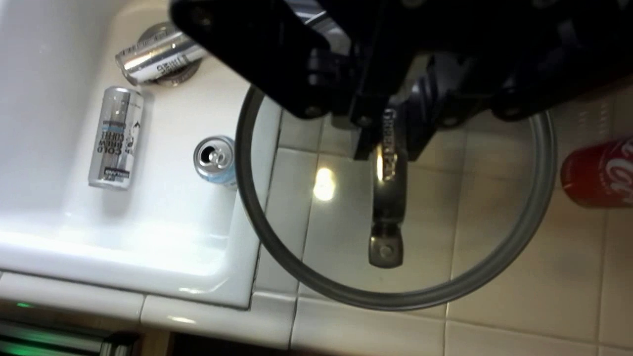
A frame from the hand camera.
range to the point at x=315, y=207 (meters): 0.315
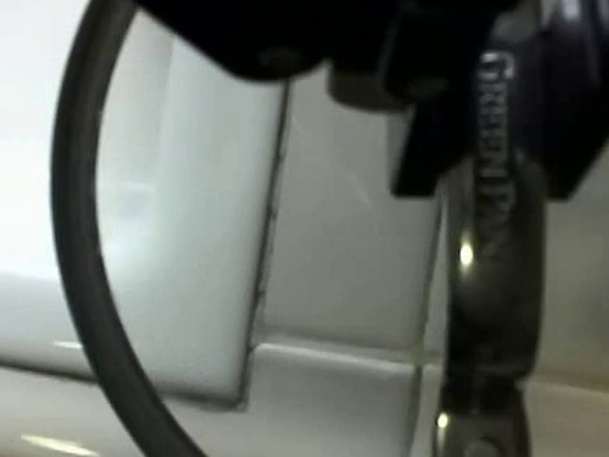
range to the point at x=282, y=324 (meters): 0.234
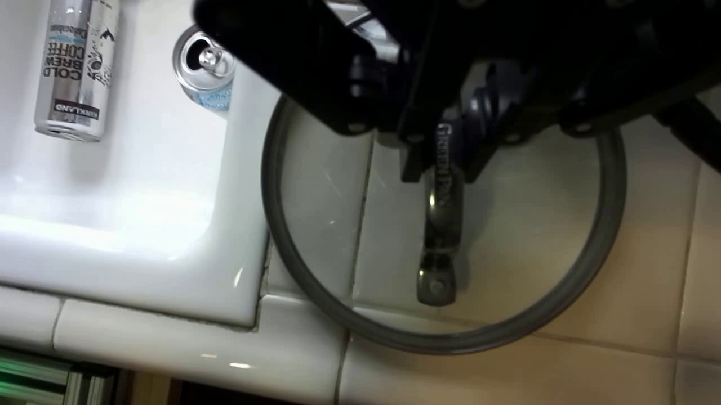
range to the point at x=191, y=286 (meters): 0.177
